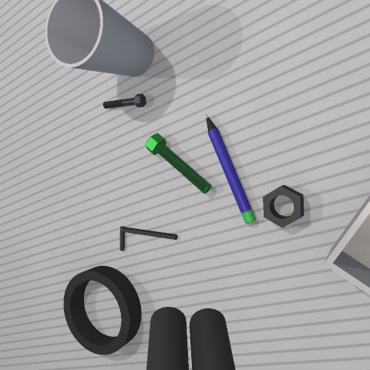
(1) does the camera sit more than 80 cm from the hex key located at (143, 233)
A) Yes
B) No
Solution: B)
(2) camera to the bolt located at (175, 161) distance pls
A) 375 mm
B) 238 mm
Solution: A)
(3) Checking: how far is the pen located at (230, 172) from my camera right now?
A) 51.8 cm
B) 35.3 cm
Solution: B)
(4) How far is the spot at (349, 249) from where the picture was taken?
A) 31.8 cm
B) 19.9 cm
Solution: A)
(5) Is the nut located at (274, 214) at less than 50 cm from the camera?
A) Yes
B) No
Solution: A)
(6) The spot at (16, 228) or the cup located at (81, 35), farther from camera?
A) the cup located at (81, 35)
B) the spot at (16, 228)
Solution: B)
